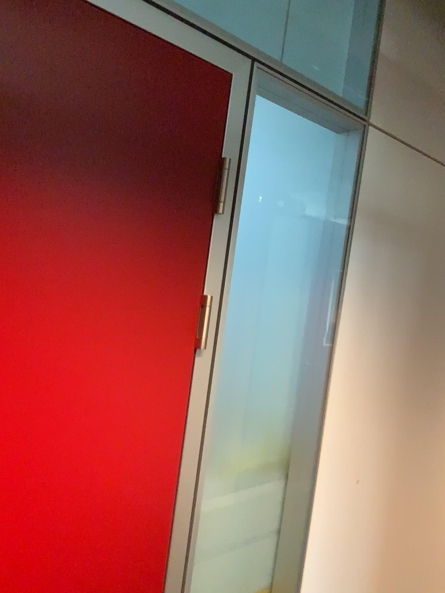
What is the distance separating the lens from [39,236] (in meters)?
0.84

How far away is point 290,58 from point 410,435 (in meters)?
1.45

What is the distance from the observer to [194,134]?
103 cm

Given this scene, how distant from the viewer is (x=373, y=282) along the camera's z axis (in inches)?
60.7

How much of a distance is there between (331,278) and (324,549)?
856mm

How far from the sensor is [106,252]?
93 cm

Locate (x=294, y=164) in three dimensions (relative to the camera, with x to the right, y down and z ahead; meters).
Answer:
(0.21, -0.36, 1.41)

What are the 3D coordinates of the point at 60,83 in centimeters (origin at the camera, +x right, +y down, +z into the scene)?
(-27, -35, 83)

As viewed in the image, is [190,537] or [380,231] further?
[380,231]

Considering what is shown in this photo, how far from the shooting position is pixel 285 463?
1547mm

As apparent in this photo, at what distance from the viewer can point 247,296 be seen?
132cm

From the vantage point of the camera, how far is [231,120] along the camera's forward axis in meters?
1.08

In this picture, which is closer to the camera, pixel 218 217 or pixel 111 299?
pixel 111 299

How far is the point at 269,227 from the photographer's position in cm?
136

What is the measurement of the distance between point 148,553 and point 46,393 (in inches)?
18.5

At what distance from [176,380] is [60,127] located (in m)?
0.56

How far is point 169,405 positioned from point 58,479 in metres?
0.27

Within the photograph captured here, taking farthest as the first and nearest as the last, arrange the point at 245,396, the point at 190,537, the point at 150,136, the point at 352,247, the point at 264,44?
the point at 264,44 > the point at 352,247 > the point at 245,396 > the point at 190,537 > the point at 150,136

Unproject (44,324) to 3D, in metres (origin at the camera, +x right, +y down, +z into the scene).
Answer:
(-0.31, 0.06, 0.86)

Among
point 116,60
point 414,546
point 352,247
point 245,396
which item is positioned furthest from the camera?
point 414,546

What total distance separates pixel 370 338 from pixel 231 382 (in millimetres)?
520

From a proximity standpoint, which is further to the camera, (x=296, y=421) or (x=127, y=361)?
(x=296, y=421)

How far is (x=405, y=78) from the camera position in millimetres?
1579
